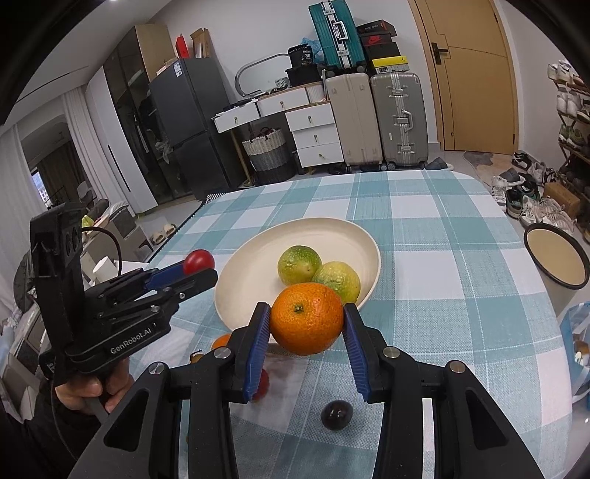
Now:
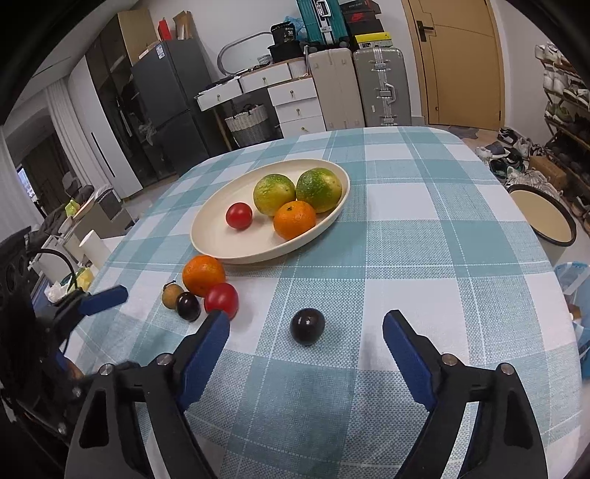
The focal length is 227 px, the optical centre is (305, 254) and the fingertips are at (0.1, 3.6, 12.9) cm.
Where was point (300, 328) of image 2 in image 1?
[331, 419]
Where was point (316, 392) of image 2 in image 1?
[341, 468]
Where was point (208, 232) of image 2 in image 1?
[231, 297]
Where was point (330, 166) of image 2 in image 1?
[355, 234]
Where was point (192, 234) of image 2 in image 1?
[216, 301]
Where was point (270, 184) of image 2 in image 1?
[293, 260]
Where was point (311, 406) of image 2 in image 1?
out of view
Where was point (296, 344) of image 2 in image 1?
[326, 428]
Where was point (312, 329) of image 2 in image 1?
[342, 419]
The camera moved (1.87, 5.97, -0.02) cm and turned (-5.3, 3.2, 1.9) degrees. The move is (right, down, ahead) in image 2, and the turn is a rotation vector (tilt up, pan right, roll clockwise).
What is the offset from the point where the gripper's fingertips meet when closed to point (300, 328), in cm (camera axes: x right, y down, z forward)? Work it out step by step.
Match in image 1: (331, 419)
Lens distortion: too large to triangulate
Depth by eye ≈ 14.7 cm
Right of the camera ≈ -0.3 cm
Down from the camera ≈ 5.0 cm
Offset = (right, down, depth) - fingertips = (-0.3, 5.0, 14.7) - (0.1, 3.6, 12.9) = (-0.4, 1.4, 1.8) cm
Would the fingertips close on that exact spot? maybe
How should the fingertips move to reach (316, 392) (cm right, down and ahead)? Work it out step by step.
Match in image 1: (341, 468)
Lens distortion: too large to triangulate
Depth by eye ≈ 12.9 cm
Right of the camera ≈ 0.7 cm
Down from the camera ≈ 9.1 cm
Offset = (right, down, depth) - fingertips = (0.7, 9.1, 12.9) - (0.1, 3.6, 12.9) = (0.6, 5.5, 0.0) cm
Would the fingertips close on that exact spot? no
